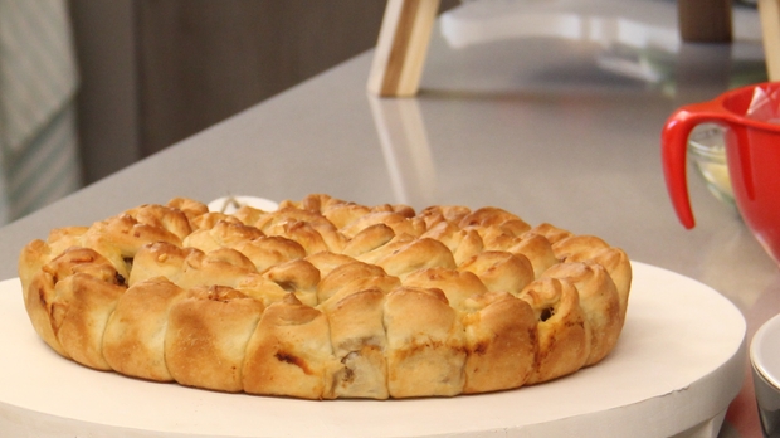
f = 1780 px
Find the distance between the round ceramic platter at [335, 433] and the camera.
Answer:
It's about 78.1cm away.
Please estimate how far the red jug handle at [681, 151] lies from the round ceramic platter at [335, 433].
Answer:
Close to 35.7cm.
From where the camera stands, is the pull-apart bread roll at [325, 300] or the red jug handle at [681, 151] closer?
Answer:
Looks like the pull-apart bread roll.
